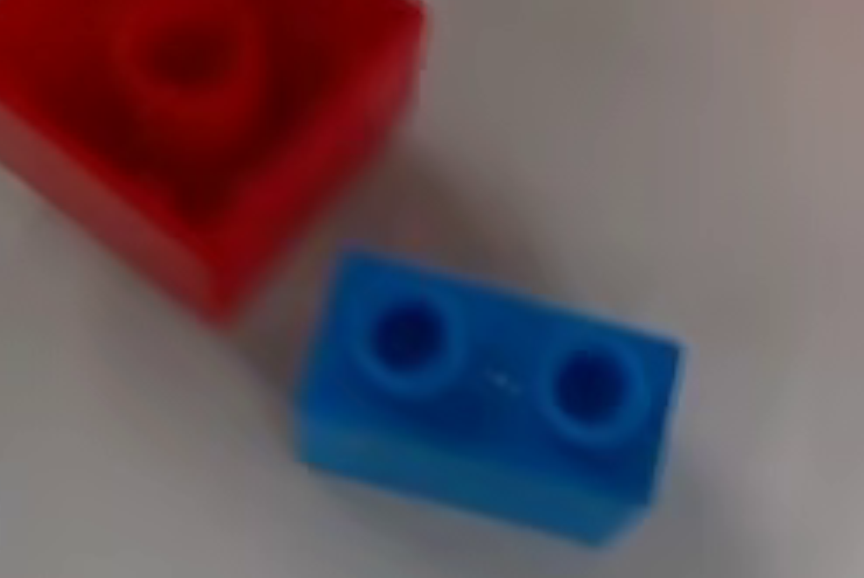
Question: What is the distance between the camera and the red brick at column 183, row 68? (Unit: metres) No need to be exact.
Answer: The red brick at column 183, row 68 is at a depth of 0.13 m.

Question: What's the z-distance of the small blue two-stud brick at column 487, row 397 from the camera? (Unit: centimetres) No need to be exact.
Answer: The distance between the lens and the small blue two-stud brick at column 487, row 397 is 12 cm.

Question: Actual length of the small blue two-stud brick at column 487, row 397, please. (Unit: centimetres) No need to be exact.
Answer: In real life, the small blue two-stud brick at column 487, row 397 is about 3 cm long.

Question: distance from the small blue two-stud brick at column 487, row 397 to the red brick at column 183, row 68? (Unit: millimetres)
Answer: Straight-line distance, the small blue two-stud brick at column 487, row 397 to the red brick at column 183, row 68: 43 mm.

